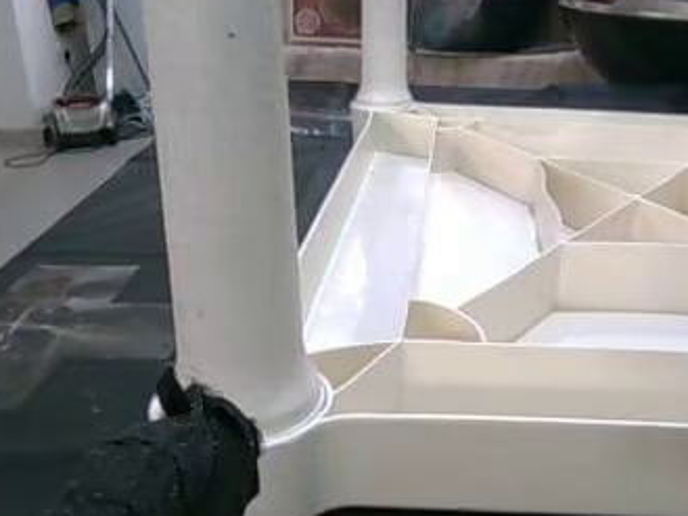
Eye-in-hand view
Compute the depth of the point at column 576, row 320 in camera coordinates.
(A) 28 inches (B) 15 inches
B

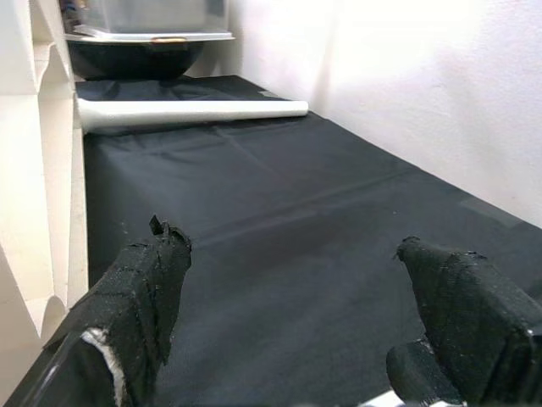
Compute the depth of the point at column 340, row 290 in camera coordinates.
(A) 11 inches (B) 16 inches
A

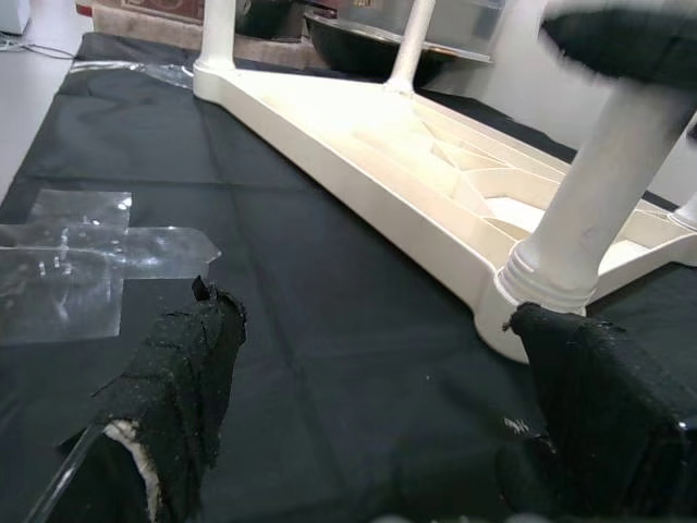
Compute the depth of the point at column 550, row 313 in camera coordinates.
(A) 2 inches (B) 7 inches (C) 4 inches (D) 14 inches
C

